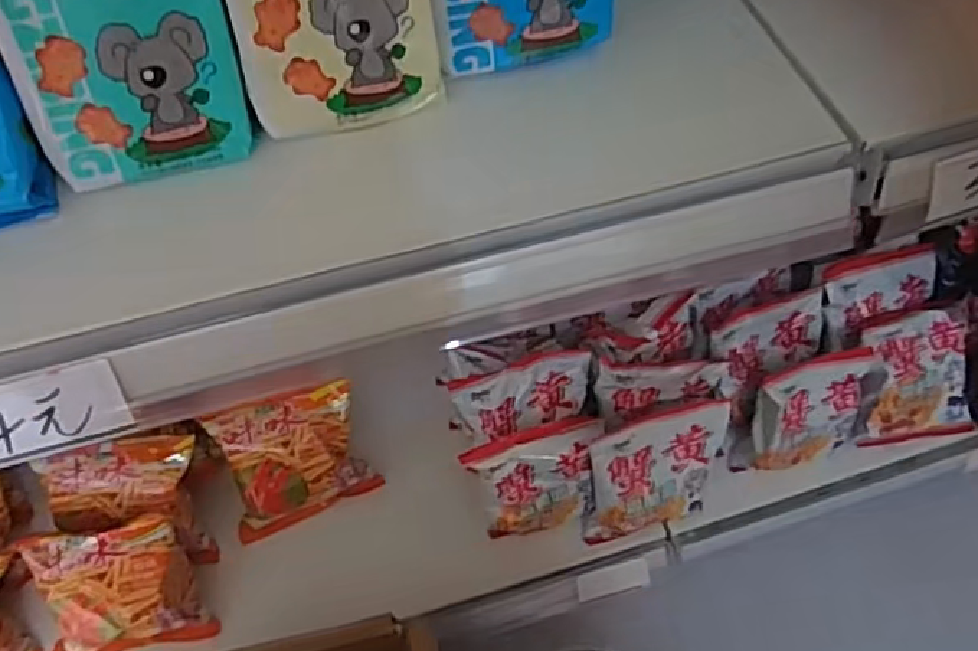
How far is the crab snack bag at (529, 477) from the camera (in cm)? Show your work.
Opposite edges: (464, 469), (601, 427)
Actual size ≈ 13.1 cm
Size in the image = √((601 − 464)² + (469 − 427)²) = 143 px
Focal length ≈ 820 px
Depth = focal length × actual size ÷ size in the image = 820 × 13.1 ÷ 143 = 75.1 cm
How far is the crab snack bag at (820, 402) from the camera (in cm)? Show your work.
Opposite edges: (752, 418), (874, 367)
Actual size ≈ 12.6 cm
Size in the image = √((874 − 752)² + (418 − 367)²) = 132 px
Depth = focal length × actual size ÷ size in the image = 820 × 12.6 ÷ 132 = 78.3 cm
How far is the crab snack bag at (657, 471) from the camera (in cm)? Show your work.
Opposite edges: (586, 542), (728, 402)
Actual size ≈ 18.4 cm
Size in the image = √((728 − 586)² + (542 − 402)²) = 199 px
Depth = focal length × actual size ÷ size in the image = 820 × 18.4 ÷ 199 = 75.8 cm
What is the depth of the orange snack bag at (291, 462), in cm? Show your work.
Opposite edges: (207, 440), (351, 389)
Actual size ≈ 14.3 cm
Size in the image = √((351 − 207)² + (440 − 389)²) = 153 px
Depth = focal length × actual size ÷ size in the image = 820 × 14.3 ÷ 153 = 76.6 cm
